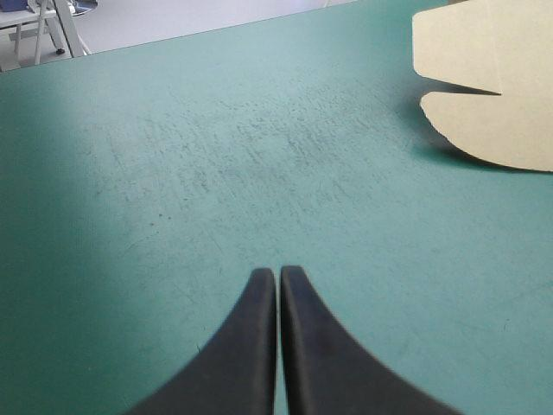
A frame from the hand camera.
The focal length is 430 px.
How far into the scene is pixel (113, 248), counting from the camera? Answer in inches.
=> The depth is 15.1 inches.
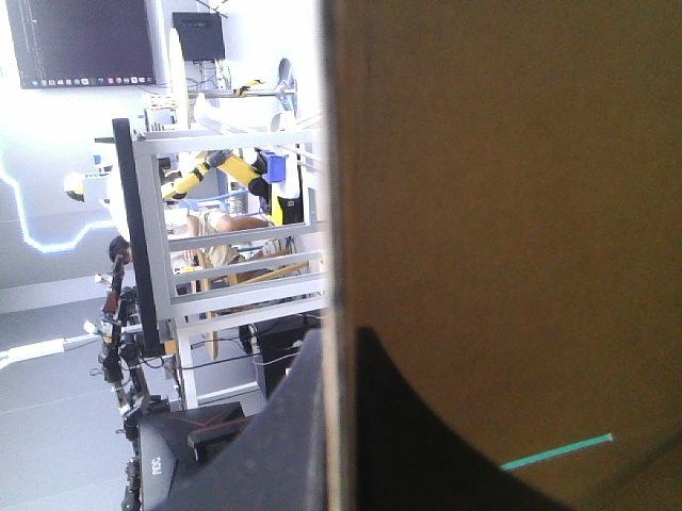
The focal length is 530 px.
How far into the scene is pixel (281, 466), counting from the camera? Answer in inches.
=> The depth is 2.7 inches.
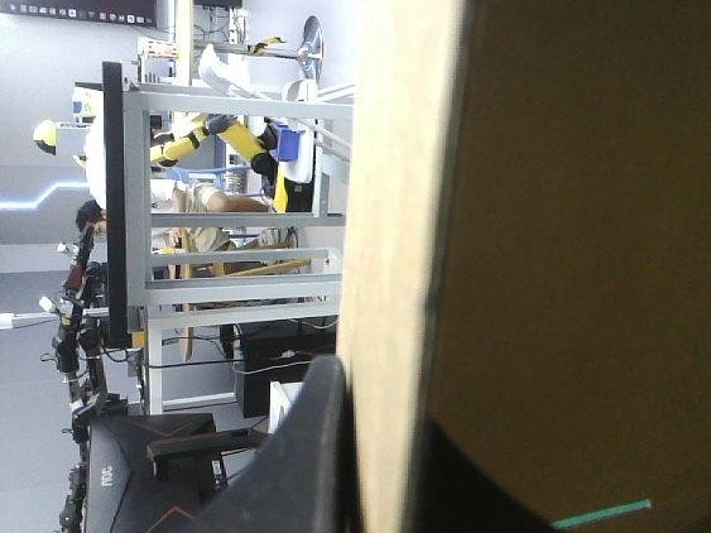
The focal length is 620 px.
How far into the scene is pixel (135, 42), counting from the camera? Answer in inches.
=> The depth is 175.8 inches.
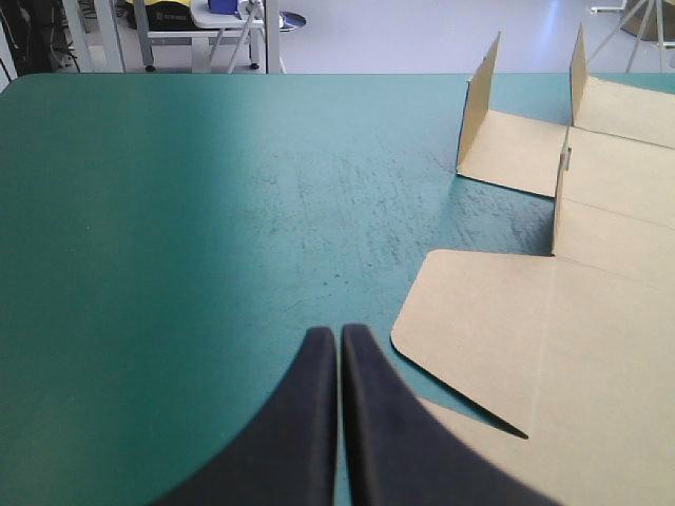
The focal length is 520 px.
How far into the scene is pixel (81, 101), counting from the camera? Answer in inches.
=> The depth is 25.1 inches.
